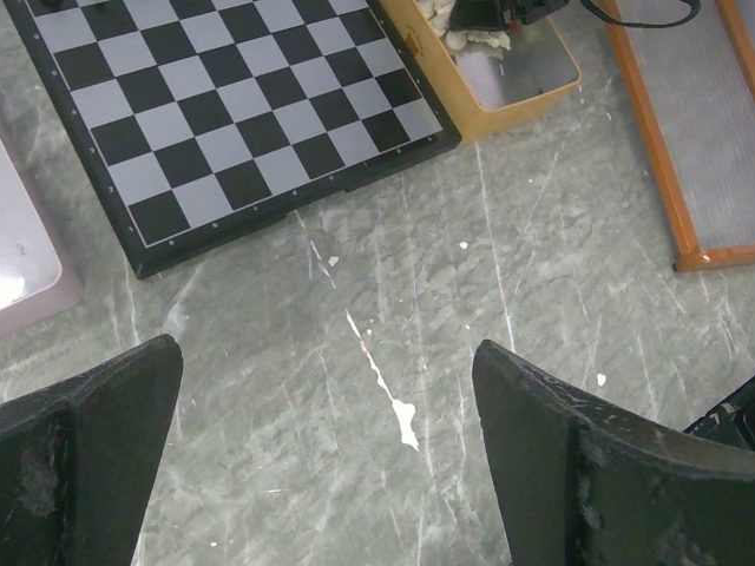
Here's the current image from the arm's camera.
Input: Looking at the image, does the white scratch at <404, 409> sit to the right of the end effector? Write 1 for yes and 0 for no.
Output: 1
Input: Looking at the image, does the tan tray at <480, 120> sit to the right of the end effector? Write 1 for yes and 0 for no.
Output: 1
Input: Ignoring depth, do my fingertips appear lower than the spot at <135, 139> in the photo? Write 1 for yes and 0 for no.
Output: 1
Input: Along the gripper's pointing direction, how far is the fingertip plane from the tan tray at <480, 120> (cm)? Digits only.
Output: 29
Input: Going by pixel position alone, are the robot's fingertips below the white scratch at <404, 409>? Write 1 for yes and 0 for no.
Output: 0
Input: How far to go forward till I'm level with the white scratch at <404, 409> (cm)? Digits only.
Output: 9
